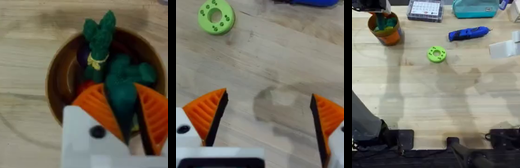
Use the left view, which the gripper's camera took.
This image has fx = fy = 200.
What's the distance from my viewpoint to the point at (3, 89)? [millimeters] 337 mm
What's the distance from my viewpoint to the point at (22, 117)? [millimeters] 343 mm
What's the distance from my viewpoint to the point at (37, 33)? [millimeters] 326 mm
What's the distance from my viewpoint to the point at (18, 57)? [millimeters] 331 mm
What's the distance from my viewpoint to the point at (0, 84)? [millimeters] 336 mm
